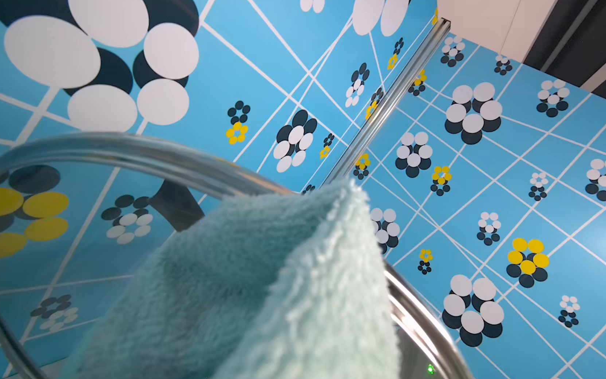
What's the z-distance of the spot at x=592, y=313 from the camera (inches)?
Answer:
17.0 inches or so.
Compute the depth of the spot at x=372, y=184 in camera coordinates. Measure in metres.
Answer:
Its depth is about 0.688 metres.
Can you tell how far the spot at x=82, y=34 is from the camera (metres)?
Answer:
Estimated at 0.228 metres.
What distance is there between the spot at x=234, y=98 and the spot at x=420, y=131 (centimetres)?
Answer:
Best guess: 50.3 centimetres.
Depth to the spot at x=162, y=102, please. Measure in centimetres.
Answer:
30.3 centimetres.
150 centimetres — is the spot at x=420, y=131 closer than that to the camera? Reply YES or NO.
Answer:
YES
